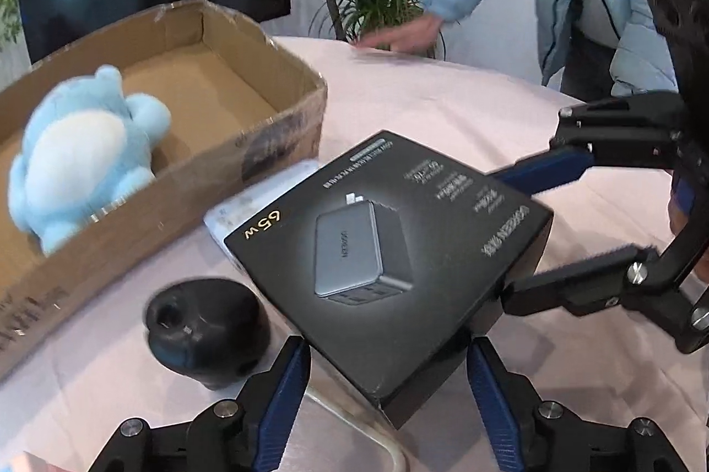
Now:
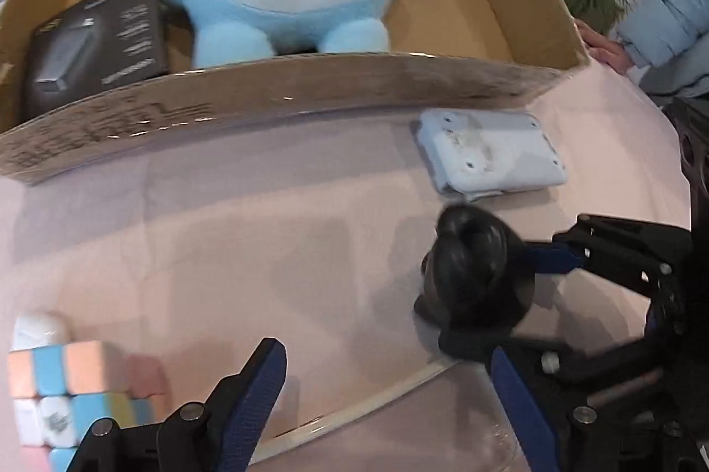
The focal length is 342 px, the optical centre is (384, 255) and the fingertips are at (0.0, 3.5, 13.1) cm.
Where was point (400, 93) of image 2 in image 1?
[182, 213]
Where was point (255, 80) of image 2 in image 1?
[70, 257]
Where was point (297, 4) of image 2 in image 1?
[82, 191]
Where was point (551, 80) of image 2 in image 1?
[294, 121]
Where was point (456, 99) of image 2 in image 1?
[234, 187]
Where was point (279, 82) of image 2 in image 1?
[85, 252]
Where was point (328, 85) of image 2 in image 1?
[119, 238]
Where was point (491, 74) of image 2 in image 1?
[230, 154]
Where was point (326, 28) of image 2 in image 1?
[108, 197]
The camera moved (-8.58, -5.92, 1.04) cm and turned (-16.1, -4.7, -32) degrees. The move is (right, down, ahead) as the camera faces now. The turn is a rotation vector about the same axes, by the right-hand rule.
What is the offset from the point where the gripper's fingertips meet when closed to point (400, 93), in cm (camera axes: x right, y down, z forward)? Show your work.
Same point in image 1: (182, 213)
Lens distortion: too large to triangulate
Depth ~ 18.1 cm
Right of the camera ~ 0.9 cm
Down from the camera ~ -9.3 cm
From the fingertips = (right, down, depth) - fingertips = (0.9, -9.3, 18.1) - (0.0, 3.5, 13.1) = (0.9, -12.8, 5.0) cm
Between the fingers? no
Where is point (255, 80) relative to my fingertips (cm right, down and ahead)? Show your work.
Same point in image 1: (70, 257)
Lens distortion: too large to triangulate
Depth ~ 12.8 cm
Right of the camera ~ -5.7 cm
Down from the camera ~ -7.7 cm
From the fingertips = (right, down, depth) - fingertips = (-5.7, -7.7, 12.8) - (0.0, 3.5, 13.1) = (-5.7, -11.2, -0.3) cm
Between the fingers? no
